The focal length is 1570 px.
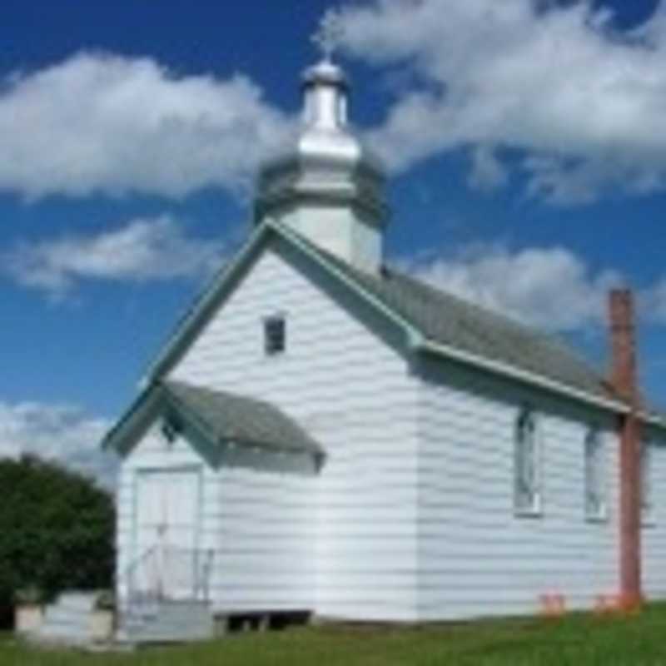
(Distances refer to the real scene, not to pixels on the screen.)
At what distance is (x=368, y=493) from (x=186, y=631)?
4.26 metres

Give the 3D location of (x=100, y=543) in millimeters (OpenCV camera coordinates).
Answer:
(-4488, 4054, 30203)

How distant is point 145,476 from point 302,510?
2.75m

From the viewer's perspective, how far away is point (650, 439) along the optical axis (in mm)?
36656

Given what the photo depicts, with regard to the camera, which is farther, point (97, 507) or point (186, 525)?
point (97, 507)

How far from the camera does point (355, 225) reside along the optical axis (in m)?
29.8

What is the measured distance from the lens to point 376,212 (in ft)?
99.6

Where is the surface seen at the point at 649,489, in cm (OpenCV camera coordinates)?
(736, 365, 3638)

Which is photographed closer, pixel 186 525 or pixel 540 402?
pixel 186 525

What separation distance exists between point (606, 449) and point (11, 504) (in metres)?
12.6

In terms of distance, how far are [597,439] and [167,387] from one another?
426 inches

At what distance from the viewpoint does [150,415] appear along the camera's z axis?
87.4ft

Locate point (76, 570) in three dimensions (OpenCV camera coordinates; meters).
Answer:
(-4.90, 4.54, 29.89)

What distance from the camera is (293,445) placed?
86.7 ft

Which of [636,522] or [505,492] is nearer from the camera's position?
[505,492]

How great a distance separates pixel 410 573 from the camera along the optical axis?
25.5 meters

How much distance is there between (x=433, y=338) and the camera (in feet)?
84.8

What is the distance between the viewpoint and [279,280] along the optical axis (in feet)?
93.2

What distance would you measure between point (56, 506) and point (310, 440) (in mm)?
5721

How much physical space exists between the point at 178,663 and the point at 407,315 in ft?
26.6

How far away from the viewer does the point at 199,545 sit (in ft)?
82.4
